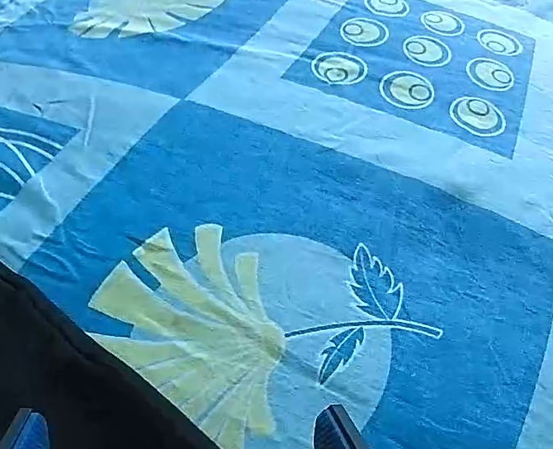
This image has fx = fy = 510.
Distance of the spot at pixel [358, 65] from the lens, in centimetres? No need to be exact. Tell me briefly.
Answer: Roughly 30 cm from the viewpoint.
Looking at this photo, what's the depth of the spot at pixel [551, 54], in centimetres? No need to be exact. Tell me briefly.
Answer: 32 cm from the camera.
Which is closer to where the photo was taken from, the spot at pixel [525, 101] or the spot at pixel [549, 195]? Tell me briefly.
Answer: The spot at pixel [549, 195] is closer to the camera.
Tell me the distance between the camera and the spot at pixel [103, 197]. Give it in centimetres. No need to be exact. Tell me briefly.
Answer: About 24 cm.
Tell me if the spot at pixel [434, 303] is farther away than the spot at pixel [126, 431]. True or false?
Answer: true
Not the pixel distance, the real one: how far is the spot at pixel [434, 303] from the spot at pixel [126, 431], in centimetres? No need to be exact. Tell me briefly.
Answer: Best guess: 13 cm.
